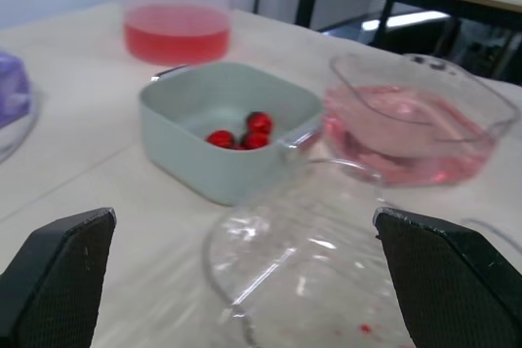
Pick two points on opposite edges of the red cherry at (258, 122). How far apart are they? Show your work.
Actual span ≈ 2.9 cm
Endpoints: (246, 121), (273, 124)
Span in pixels = √((273 - 246)² + (124 - 121)²) = 27 px
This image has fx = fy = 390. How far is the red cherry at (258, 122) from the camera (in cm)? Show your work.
Distance = focal length × actual span / span in pixels = 390 × 2.9 / 27 = 41.9 cm
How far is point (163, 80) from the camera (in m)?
0.38
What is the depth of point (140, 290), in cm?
26.1
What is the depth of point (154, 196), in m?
0.34
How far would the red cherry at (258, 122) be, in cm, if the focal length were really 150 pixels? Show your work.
Distance = focal length × actual span / span in pixels = 150 × 2.9 / 27 = 16.1 cm
